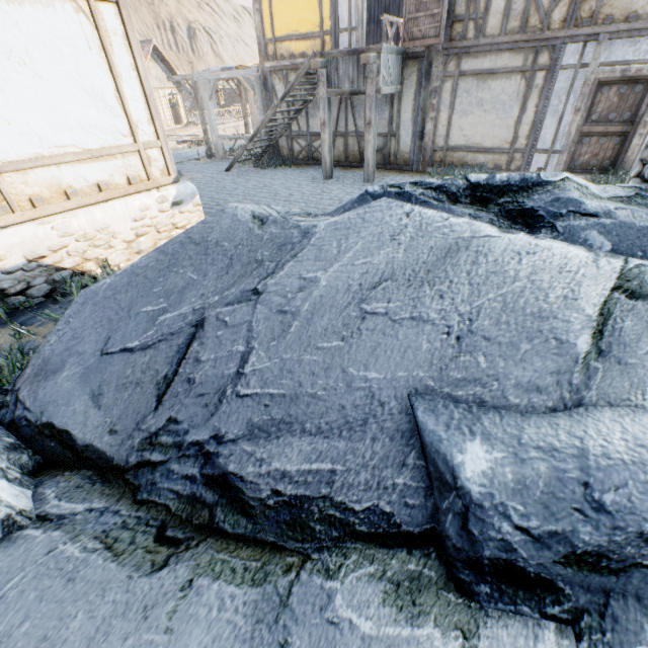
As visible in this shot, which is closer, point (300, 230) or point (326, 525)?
point (326, 525)

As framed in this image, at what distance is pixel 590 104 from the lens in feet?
25.4

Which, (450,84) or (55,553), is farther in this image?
(450,84)

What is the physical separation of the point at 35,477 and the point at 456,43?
11.6 meters

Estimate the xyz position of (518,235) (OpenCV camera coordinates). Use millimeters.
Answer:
(1216, -553, 2021)

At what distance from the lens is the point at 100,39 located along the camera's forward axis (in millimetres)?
4566

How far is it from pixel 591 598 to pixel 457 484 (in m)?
0.86

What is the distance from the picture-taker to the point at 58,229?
4605 millimetres

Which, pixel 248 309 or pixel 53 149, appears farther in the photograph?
pixel 53 149

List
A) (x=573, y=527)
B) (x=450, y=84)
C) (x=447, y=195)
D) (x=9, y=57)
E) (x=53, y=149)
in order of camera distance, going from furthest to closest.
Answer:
(x=450, y=84) → (x=53, y=149) → (x=9, y=57) → (x=447, y=195) → (x=573, y=527)

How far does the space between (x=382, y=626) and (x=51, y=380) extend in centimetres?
278

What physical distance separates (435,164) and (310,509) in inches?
423

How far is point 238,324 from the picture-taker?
2.19 meters

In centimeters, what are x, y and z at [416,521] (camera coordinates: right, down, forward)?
(50, 106, 174)

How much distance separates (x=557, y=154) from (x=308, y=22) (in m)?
8.11

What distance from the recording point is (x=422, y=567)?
165 cm

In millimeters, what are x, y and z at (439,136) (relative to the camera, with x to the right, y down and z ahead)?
(3427, -5552, 9578)

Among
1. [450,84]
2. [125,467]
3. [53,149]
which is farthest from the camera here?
[450,84]

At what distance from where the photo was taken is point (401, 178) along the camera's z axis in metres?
9.70

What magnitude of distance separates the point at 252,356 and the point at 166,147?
5423 mm

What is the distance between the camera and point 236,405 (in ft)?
6.74

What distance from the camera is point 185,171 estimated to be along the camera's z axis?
12.3 m

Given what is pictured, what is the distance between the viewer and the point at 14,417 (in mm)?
2541
